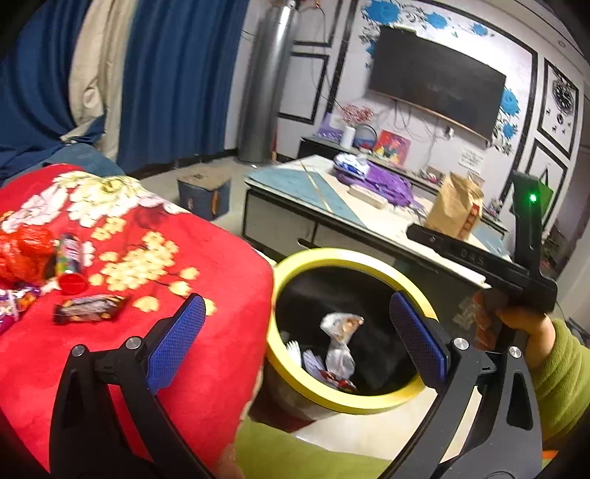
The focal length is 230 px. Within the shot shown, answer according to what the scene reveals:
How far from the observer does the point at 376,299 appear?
0.392 meters

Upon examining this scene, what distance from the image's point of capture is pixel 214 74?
1590 millimetres

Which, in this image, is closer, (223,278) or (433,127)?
(223,278)

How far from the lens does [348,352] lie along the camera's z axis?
1.374 feet

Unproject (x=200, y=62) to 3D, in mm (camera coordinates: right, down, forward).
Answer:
(-816, -1480, 1411)

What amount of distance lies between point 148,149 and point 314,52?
6.140 feet

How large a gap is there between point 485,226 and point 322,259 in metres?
1.749

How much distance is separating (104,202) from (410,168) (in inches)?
86.15

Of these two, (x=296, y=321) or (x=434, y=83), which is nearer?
(x=296, y=321)

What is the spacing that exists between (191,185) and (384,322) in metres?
1.157

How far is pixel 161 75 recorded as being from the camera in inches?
47.44

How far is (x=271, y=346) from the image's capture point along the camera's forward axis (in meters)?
0.216

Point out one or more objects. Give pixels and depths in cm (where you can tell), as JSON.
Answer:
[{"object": "red blanket", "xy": [207, 258], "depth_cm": 21.6}, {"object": "dark snack wrapper", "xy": [89, 308]}, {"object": "yellow-rimmed bin", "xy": [369, 404], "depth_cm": 17.3}]

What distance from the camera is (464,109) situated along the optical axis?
4.356 feet

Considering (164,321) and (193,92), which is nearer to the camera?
(164,321)

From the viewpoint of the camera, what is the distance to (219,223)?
130.6 cm

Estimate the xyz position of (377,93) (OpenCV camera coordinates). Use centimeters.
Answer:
(75.4, -129.1, 167.8)

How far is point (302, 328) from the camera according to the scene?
0.460 metres
